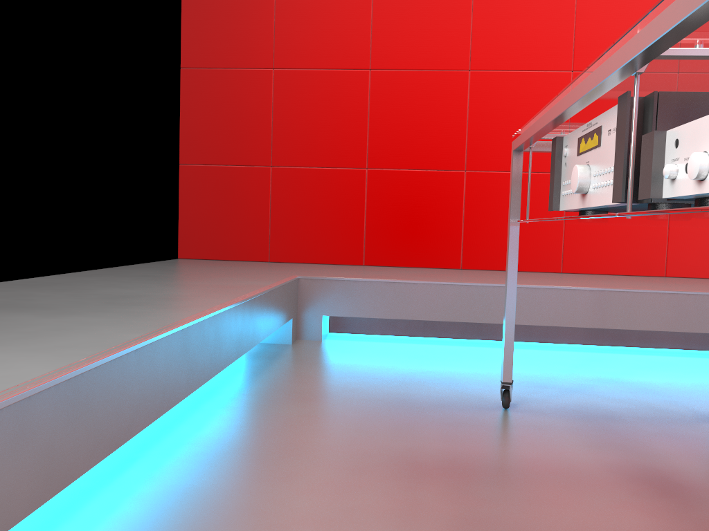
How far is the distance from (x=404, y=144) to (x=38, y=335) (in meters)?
2.34

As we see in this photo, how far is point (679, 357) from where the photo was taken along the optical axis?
2314 mm

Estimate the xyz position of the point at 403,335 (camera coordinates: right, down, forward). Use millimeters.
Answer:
(205, 295, 2579)

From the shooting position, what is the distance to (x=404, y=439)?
4.32ft

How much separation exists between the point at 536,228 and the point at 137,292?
2.06 meters

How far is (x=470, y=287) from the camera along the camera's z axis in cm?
234

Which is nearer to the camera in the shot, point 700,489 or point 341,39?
point 700,489

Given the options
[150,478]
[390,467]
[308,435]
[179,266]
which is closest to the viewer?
[150,478]

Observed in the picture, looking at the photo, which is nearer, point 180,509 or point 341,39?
point 180,509

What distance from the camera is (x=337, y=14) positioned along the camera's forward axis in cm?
311

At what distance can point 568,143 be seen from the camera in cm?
113

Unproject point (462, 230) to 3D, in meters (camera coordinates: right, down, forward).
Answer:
(0.55, -0.18, 3.12)

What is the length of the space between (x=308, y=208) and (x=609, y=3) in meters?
1.79

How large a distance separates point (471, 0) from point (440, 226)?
3.71 ft

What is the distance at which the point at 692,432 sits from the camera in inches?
56.2

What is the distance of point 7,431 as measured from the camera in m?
0.68

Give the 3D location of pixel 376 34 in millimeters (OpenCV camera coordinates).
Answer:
(110, -1170, 3103)

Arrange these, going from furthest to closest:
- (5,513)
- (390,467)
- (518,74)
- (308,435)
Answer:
(518,74)
(308,435)
(390,467)
(5,513)

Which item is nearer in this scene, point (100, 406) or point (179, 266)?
point (100, 406)

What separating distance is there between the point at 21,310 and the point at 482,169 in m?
2.31

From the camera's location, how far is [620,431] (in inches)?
55.9

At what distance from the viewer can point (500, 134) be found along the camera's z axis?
308cm

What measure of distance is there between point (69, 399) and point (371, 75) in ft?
8.59
